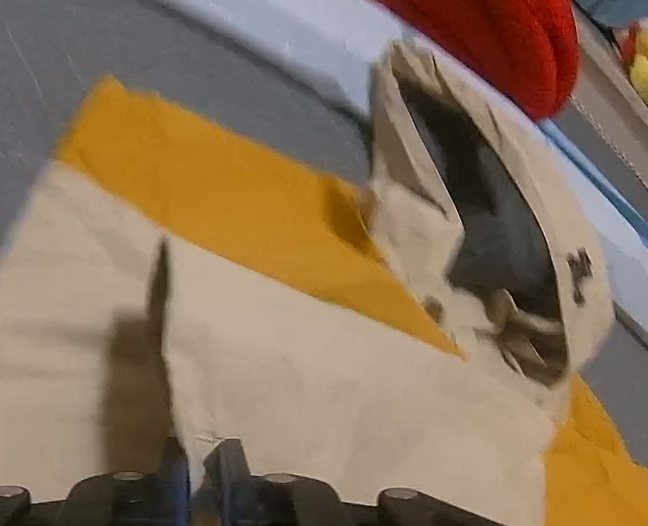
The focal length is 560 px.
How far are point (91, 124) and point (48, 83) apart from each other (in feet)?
0.252

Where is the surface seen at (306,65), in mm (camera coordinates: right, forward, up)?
(-10, 472, 175)

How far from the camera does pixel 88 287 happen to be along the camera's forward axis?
0.227m

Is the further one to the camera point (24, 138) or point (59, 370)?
point (24, 138)

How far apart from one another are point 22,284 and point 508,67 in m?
0.607

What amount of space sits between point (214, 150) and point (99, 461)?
0.656 ft

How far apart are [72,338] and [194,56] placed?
0.910ft

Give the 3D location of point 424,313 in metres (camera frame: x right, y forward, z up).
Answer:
(0.062, 0.337, -0.030)

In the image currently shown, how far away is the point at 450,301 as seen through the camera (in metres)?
0.399

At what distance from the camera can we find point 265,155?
1.196 feet

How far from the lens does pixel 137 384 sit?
220 millimetres

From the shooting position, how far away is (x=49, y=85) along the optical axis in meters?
0.307

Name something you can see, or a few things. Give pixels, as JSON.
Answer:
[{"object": "beige-and-yellow jacket", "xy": [258, 354]}]

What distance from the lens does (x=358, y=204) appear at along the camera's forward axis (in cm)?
34.5

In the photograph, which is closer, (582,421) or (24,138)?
(24,138)

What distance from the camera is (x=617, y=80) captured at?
1112 mm

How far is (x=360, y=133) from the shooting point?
19.29 inches
